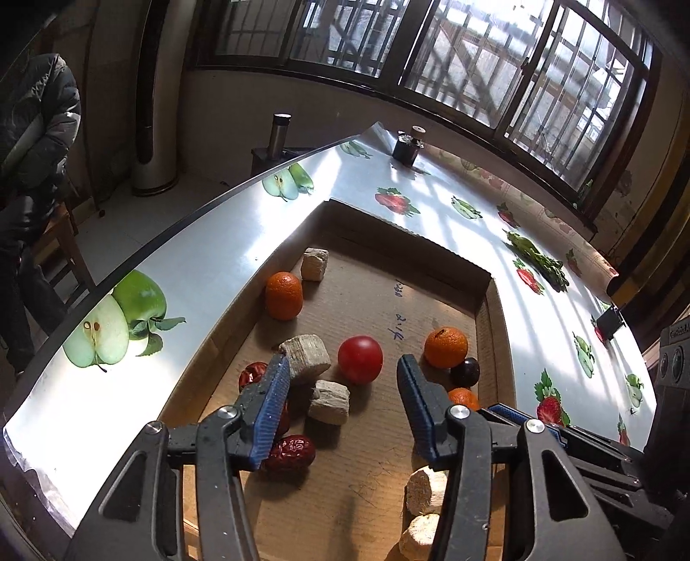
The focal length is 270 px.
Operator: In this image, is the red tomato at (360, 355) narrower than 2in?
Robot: yes
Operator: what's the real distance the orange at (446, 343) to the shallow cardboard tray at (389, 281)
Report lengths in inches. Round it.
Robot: About 4in.
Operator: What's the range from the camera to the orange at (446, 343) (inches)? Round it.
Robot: The orange at (446, 343) sits about 7in away.
